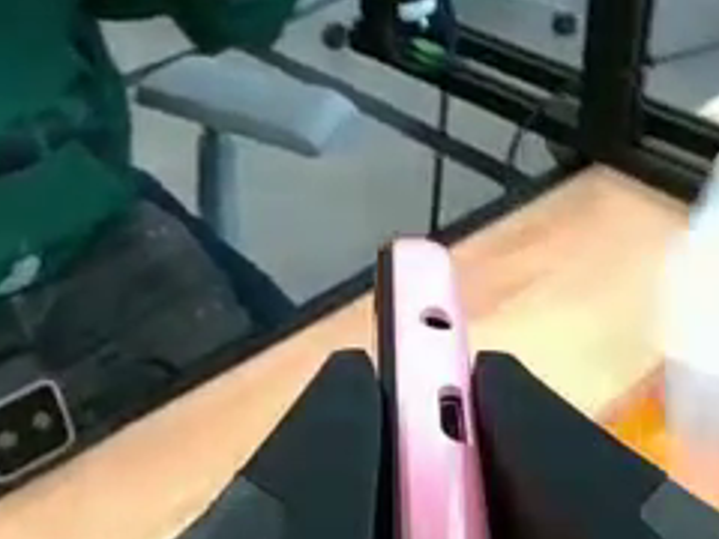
Operator: What's the distance from my viewpoint to pixel (106,522)?
Robot: 46.9 centimeters.
Operator: ok so pixel (684,79) and pixel (429,498), which one is further away from the camera in this shot
Robot: Pixel (684,79).
Operator: Check whether the distance from the camera to pixel (576,303) is below 100 centimeters.
Robot: Yes.
Operator: Which of these is closer to the viewer: pixel (513,106) or pixel (507,282)?
Robot: Pixel (507,282).
Operator: Does pixel (121,429) lie beyond 100 centimeters of the camera?
Robot: No.
Operator: Distance of pixel (576,303) relative to pixel (684,79)?
Robot: 19.9 centimeters.
